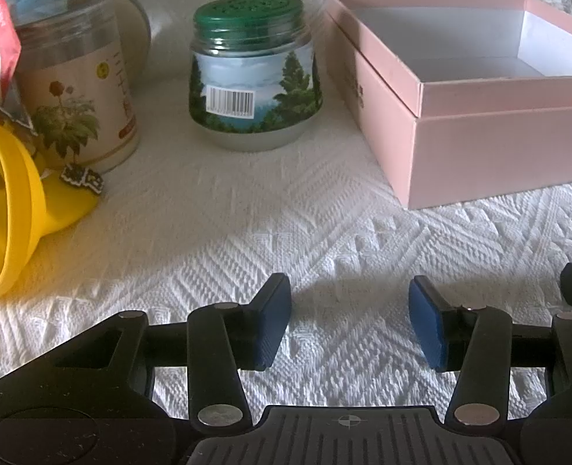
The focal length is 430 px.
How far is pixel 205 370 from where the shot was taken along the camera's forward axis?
0.079 meters

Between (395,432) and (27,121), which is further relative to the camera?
(27,121)

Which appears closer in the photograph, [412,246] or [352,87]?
[412,246]

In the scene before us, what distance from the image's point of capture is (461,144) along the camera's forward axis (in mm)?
180

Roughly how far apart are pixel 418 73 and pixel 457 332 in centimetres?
28.2

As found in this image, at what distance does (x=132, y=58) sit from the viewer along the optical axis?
0.979ft

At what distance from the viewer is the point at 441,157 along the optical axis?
18.4 centimetres

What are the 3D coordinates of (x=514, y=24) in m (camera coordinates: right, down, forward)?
(0.206, -0.189, 0.326)

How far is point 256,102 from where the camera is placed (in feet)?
0.739

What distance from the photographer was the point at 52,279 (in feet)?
0.597

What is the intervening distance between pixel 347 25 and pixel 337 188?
4.50 inches

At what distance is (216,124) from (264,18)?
64 millimetres

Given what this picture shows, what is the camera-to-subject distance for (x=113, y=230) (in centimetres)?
20.7

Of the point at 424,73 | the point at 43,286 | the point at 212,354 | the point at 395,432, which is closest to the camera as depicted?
the point at 395,432

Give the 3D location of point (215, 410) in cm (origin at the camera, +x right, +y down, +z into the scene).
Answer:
(-1.2, 2.9, 6.7)

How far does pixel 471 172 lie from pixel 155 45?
275 millimetres

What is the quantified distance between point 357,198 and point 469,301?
0.079m

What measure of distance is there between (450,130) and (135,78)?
25.1 centimetres

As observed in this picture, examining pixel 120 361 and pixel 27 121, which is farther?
pixel 27 121

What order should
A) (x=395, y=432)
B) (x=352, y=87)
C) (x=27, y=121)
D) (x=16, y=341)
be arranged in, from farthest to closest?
(x=352, y=87)
(x=27, y=121)
(x=16, y=341)
(x=395, y=432)

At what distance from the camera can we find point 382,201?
210mm

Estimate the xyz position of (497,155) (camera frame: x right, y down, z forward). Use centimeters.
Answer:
(10.0, -3.5, 18.7)

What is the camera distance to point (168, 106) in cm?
30.6
